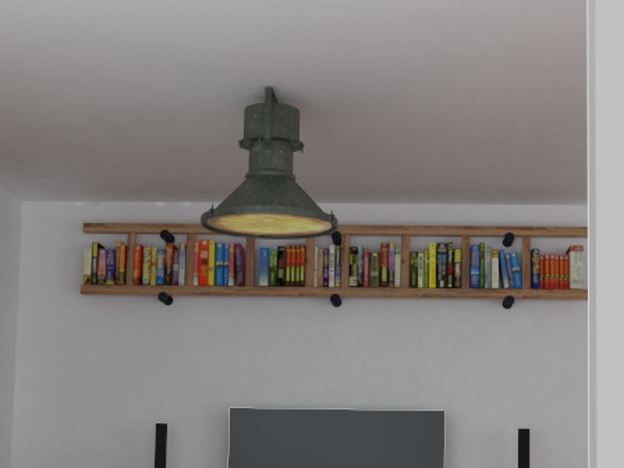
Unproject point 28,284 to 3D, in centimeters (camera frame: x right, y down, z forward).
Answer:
(-169, 31, 746)

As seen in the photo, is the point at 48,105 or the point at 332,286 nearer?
the point at 48,105

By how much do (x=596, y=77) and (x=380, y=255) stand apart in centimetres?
489

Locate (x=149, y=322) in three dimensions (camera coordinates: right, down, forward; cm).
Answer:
(-96, 53, 736)

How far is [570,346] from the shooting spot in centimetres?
714

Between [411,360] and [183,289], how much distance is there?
4.58 feet

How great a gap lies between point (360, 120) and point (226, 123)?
621mm

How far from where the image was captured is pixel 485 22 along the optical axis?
4.42 m

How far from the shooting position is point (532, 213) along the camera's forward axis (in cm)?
730

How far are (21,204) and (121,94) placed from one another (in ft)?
7.88

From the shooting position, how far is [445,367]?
717cm

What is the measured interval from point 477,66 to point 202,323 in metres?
3.02

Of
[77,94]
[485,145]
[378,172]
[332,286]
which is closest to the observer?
[77,94]

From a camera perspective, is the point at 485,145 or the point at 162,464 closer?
the point at 485,145

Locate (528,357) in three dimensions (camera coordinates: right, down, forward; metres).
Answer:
(1.27, 0.72, 7.15)

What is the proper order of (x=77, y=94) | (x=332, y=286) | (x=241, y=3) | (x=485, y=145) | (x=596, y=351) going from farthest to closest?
(x=332, y=286), (x=485, y=145), (x=77, y=94), (x=241, y=3), (x=596, y=351)

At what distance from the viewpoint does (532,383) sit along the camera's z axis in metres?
7.11

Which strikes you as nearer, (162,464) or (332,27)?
(332,27)

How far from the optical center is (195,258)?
7244 mm

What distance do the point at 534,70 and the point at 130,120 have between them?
1.92m

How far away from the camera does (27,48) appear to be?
483cm

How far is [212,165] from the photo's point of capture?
656 centimetres

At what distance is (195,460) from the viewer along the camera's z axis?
7187mm
